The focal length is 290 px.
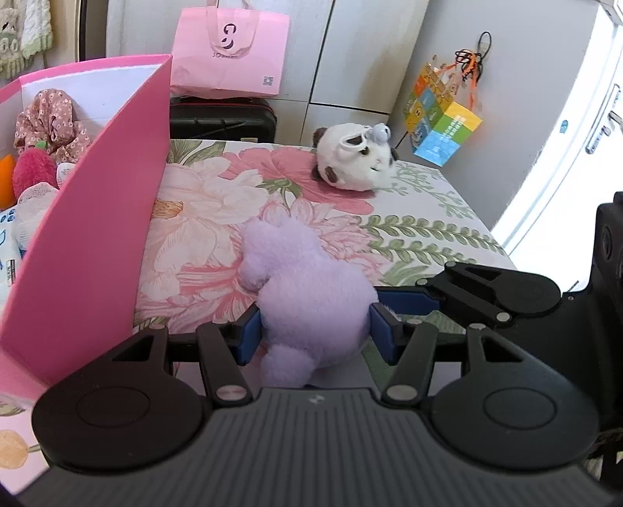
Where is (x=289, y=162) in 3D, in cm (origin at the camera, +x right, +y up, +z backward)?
(-2.9, 8.7, -31.8)

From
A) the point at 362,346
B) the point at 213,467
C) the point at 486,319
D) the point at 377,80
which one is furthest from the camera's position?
the point at 377,80

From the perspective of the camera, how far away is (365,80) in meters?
0.915

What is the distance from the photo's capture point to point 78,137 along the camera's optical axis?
0.200 m

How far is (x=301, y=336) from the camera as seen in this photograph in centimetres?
13.7

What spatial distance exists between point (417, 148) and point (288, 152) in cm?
51.9

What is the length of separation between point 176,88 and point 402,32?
2.508 ft

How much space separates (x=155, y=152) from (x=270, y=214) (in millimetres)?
114

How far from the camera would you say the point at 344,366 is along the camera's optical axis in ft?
0.548

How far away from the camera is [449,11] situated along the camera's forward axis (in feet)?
2.201

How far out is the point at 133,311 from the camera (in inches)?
5.97

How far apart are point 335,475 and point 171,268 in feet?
0.598

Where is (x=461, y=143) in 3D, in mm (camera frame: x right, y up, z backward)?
(392, 258, -674)

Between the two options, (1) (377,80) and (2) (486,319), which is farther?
(1) (377,80)

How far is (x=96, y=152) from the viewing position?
8.9 centimetres

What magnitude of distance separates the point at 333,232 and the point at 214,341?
0.177 meters

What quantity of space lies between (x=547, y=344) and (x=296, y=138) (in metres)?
1.039

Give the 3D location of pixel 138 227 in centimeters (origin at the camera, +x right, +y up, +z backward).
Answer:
(-11.7, 0.8, -16.8)

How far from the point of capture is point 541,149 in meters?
0.468

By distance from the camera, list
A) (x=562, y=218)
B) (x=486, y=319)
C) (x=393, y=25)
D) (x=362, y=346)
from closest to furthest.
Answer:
(x=486, y=319), (x=362, y=346), (x=562, y=218), (x=393, y=25)

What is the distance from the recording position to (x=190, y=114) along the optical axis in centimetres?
66.0

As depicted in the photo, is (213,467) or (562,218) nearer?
(213,467)

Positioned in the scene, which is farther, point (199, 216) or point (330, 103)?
point (330, 103)
